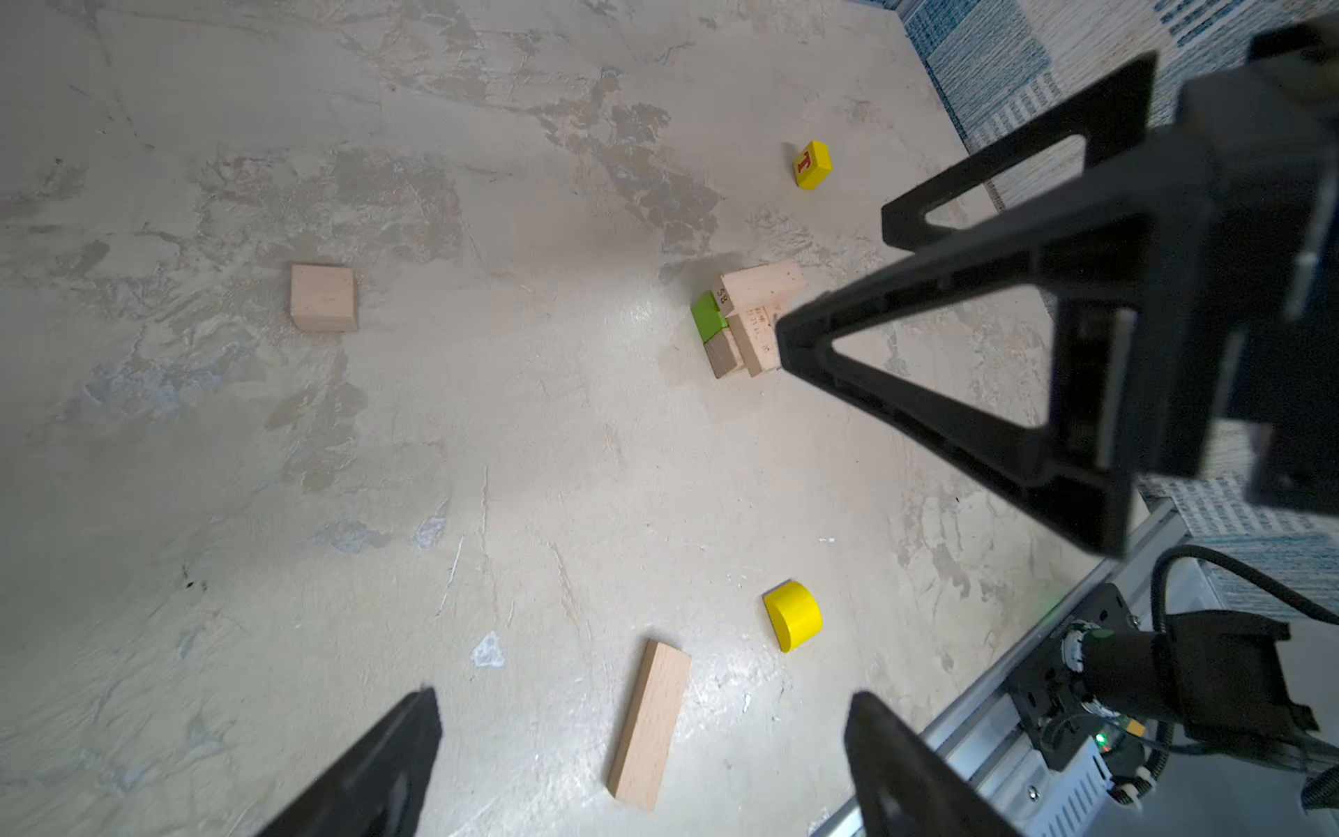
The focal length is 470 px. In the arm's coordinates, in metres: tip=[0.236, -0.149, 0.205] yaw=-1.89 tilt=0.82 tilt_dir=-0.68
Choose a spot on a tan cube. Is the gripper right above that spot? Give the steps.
Tan cube: pixel (323, 303)
Spot straight below the gripper: (516, 596)
Offset right in the picture ≈ -0.116 m
Offset up in the picture ≈ 0.146 m
Picture right, in the arm's axes = (cos(yaw), sin(yaw)) = (cos(-1.89), sin(-1.89)) = (-0.314, -0.949)
Picture up, in the arm's axes = (-sin(yaw), cos(yaw)) = (0.949, -0.314)
Move = offset right * picture right + offset up * picture up = -0.116 * (-0.314, -0.949) + 0.146 * (0.949, -0.314) = (0.175, 0.064) m
New position = tip + move = (0.236, -0.149) + (0.175, 0.064) = (0.411, -0.085) m
Length of the move = sqrt(0.175^2 + 0.064^2) = 0.186 m
Lined up (within 0.02 m)? 0.186 >= 0.02, so no
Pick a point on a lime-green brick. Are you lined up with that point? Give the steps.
Lime-green brick: pixel (708, 318)
Spot straight below the gripper: (516, 596)
Offset right in the picture ≈ 0.130 m
Offset up in the picture ≈ 0.184 m
Picture right, in the arm's axes = (cos(yaw), sin(yaw)) = (cos(-1.89), sin(-1.89)) = (-0.314, -0.949)
Picture up, in the arm's axes = (-sin(yaw), cos(yaw)) = (0.949, -0.314)
Move = offset right * picture right + offset up * picture up = 0.130 * (-0.314, -0.949) + 0.184 * (0.949, -0.314) = (0.134, -0.181) m
New position = tip + move = (0.236, -0.149) + (0.134, -0.181) = (0.370, -0.330) m
Length of the move = sqrt(0.134^2 + (-0.181)^2) = 0.225 m
Lined up (within 0.02 m)? 0.225 >= 0.02, so no
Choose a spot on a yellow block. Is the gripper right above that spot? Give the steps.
Yellow block: pixel (792, 608)
Spot straight below the gripper: (516, 596)
Offset right in the picture ≈ 0.182 m
Offset up in the picture ≈ -0.012 m
Picture right, in the arm's axes = (cos(yaw), sin(yaw)) = (cos(-1.89), sin(-1.89)) = (-0.314, -0.949)
Picture up, in the arm's axes = (-sin(yaw), cos(yaw)) = (0.949, -0.314)
Move = offset right * picture right + offset up * picture up = 0.182 * (-0.314, -0.949) + (-0.012) * (0.949, -0.314) = (-0.069, -0.169) m
New position = tip + move = (0.236, -0.149) + (-0.069, -0.169) = (0.167, -0.318) m
Length of the move = sqrt((-0.069)^2 + (-0.169)^2) = 0.183 m
Lined up (within 0.02 m)? 0.183 >= 0.02, so no
